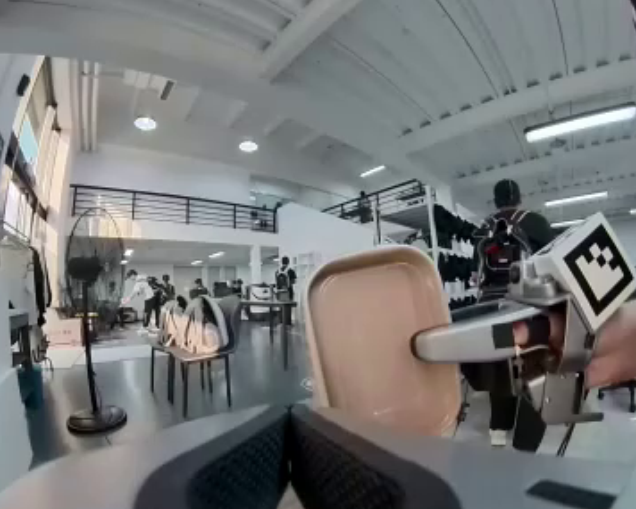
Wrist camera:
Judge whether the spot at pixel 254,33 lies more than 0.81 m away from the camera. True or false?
True.

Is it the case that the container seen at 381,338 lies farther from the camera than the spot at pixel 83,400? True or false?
False.

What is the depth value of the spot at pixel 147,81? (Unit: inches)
About 164.0 in.

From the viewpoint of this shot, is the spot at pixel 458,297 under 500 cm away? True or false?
True.

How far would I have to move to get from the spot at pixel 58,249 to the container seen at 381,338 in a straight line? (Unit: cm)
About 640.1 cm.

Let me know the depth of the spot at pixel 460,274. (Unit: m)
About 2.444 m.

